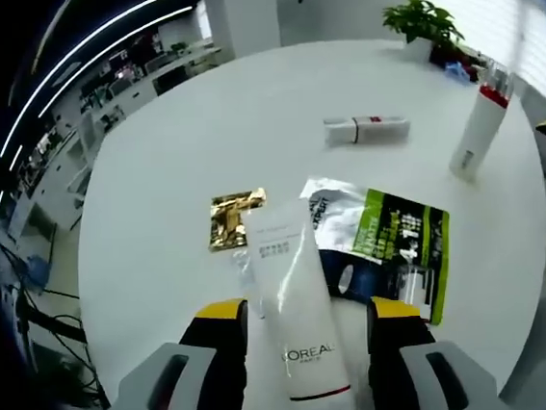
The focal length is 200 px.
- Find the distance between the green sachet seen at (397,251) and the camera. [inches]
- About 5.8 in
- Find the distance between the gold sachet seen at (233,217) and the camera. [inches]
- About 8.2 in
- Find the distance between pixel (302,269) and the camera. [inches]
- About 5.3 in
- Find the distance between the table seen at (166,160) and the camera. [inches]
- About 12.5 in
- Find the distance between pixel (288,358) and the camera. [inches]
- About 4.1 in
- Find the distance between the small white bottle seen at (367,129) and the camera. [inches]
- About 9.0 in
